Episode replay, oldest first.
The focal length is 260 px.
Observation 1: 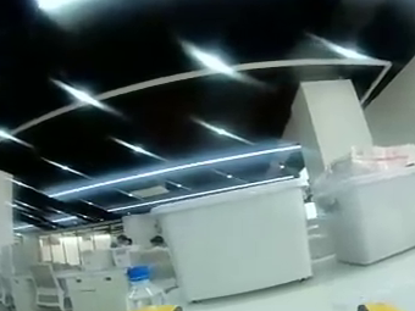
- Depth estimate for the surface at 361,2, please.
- 1.94 metres
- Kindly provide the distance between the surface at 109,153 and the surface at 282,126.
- 3.11 metres
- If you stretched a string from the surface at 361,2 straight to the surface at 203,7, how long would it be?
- 1.58 metres
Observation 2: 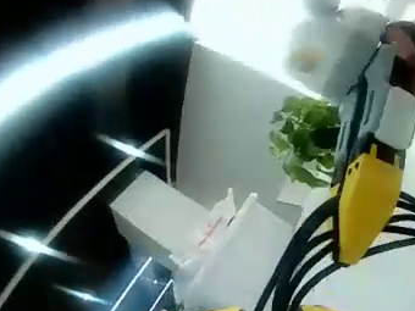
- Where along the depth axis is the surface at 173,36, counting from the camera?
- 2.81 metres
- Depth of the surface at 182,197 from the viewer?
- 3.24 metres
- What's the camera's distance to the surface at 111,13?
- 2.01 metres
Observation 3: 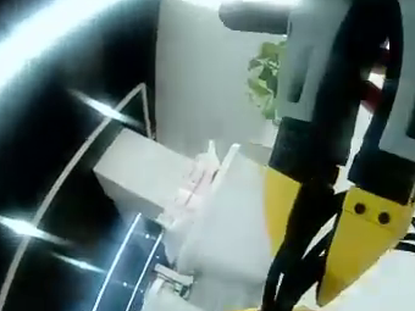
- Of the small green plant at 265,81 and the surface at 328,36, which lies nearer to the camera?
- the surface at 328,36
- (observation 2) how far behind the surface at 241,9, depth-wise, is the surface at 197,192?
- 2.18 metres
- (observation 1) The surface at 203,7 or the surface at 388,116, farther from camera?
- the surface at 388,116
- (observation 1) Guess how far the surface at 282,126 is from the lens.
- 4.27 metres
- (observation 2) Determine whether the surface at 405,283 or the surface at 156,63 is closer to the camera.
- the surface at 405,283
